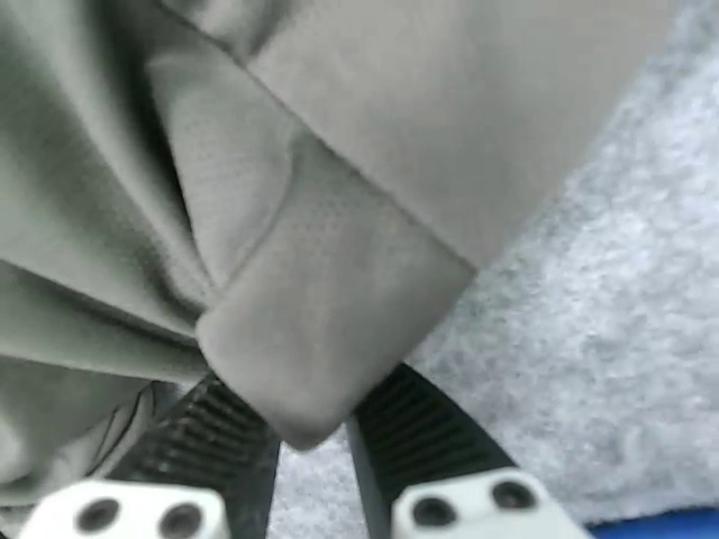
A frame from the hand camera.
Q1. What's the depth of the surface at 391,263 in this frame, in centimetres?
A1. 8.6 centimetres

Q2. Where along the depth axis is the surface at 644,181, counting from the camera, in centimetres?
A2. 7.9 centimetres

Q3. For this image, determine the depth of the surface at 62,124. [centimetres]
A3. 8.9 centimetres

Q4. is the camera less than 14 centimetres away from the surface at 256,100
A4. yes

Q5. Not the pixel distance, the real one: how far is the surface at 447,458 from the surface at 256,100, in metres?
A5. 0.067 metres

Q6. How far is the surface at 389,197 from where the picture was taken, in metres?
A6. 0.082 metres

